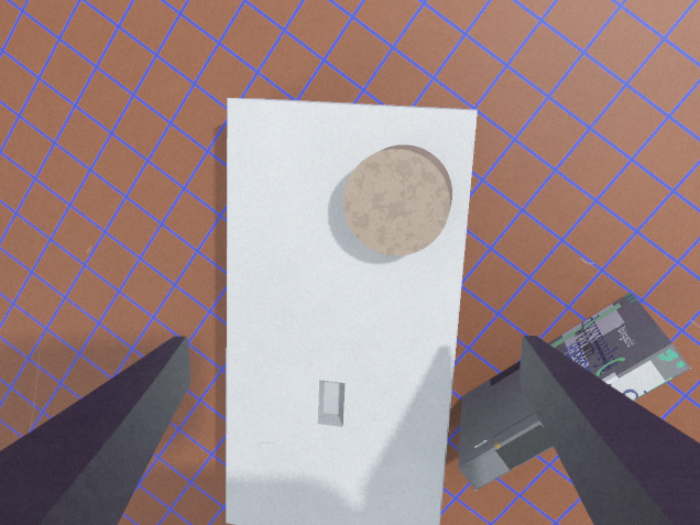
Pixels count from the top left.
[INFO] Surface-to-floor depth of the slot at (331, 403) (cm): 0.9
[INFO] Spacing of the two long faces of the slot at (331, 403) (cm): 0.9
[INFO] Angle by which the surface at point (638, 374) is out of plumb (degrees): 89
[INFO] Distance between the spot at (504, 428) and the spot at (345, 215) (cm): 9.2
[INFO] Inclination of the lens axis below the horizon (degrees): 73
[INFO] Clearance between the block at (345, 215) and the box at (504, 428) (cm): 0.4
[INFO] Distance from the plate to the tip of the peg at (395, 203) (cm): 2.1
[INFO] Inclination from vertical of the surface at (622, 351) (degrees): 0
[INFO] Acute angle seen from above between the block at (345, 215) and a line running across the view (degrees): 87
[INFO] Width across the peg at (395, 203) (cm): 3.2
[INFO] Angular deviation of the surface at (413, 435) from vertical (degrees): 90
